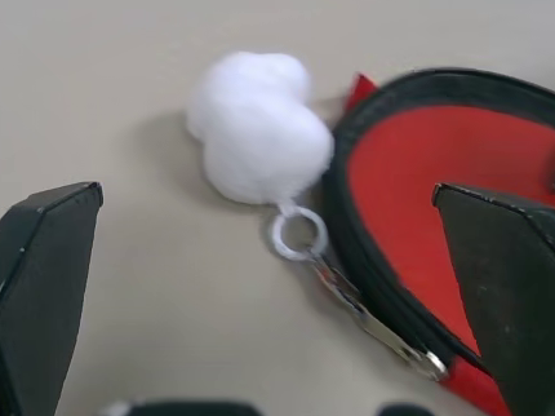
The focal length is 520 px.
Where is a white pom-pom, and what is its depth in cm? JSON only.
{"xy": [257, 127], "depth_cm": 19.2}
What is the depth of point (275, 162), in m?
0.193
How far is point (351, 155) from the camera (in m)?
0.216
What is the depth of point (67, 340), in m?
0.080
